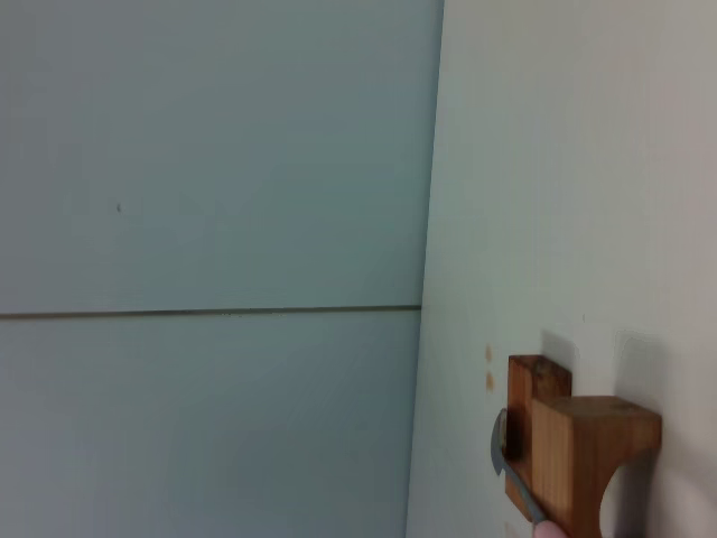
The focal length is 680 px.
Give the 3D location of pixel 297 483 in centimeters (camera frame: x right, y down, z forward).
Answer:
(-5.4, 16.9, 54.1)

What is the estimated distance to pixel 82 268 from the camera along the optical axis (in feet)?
1.514

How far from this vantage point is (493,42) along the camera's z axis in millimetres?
369

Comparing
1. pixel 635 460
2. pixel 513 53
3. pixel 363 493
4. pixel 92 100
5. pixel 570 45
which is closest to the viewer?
pixel 635 460

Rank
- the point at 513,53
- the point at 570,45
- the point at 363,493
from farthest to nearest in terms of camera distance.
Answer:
the point at 363,493 → the point at 513,53 → the point at 570,45

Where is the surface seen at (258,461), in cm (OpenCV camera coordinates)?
(-8.4, 14.8, 52.8)

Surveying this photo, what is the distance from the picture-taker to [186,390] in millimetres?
500

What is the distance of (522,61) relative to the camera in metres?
0.327

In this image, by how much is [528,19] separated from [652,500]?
21.7 centimetres

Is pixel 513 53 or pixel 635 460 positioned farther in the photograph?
pixel 513 53

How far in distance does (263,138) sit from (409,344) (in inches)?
7.51

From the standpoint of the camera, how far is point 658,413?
8.53 inches

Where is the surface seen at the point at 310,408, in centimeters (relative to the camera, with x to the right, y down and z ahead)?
(-4.2, 10.6, 52.3)

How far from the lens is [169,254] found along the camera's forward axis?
1.540 feet

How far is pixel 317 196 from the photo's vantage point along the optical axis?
480 mm

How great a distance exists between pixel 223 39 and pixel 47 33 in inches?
4.12

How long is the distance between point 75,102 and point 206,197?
0.098m

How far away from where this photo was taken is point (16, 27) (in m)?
0.412

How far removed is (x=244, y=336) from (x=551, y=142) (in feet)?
0.928

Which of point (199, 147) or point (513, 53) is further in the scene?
point (199, 147)

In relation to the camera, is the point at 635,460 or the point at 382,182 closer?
the point at 635,460

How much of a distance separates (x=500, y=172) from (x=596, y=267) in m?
0.115

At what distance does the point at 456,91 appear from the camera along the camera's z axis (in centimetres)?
43.8
